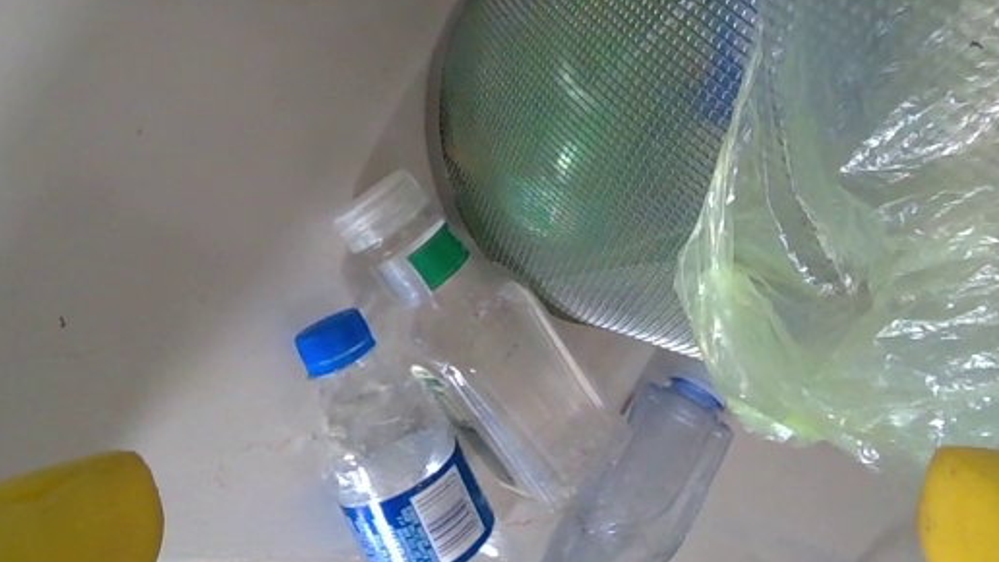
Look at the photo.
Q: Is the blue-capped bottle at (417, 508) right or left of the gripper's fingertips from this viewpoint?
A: left
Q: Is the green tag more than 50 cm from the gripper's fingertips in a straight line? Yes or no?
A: no
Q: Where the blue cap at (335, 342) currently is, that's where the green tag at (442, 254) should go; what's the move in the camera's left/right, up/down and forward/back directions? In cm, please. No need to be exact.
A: left: 4 cm, down: 4 cm, back: 2 cm
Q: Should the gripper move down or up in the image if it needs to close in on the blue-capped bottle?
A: down
